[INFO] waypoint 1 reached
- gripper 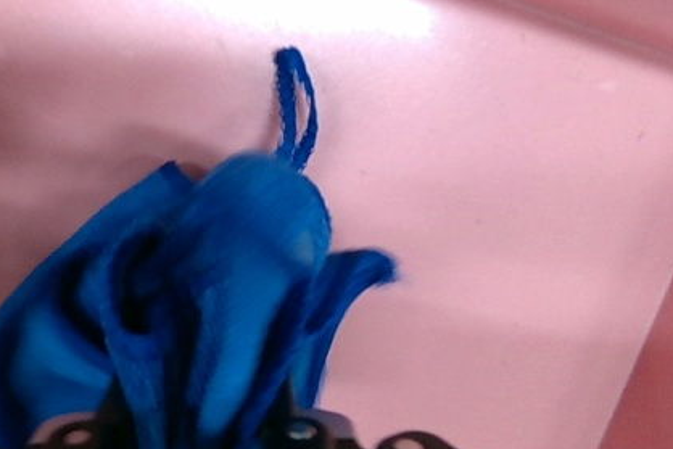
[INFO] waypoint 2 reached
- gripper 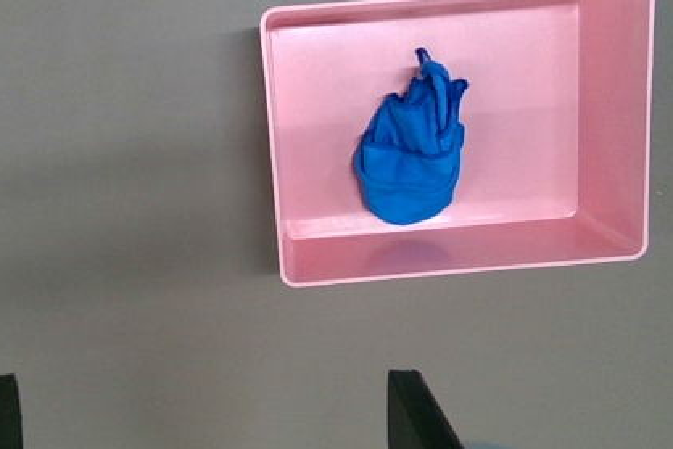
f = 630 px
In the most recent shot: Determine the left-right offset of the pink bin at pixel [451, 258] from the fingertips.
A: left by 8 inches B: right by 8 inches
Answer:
B
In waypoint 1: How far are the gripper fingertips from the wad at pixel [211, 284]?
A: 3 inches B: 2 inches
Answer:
B
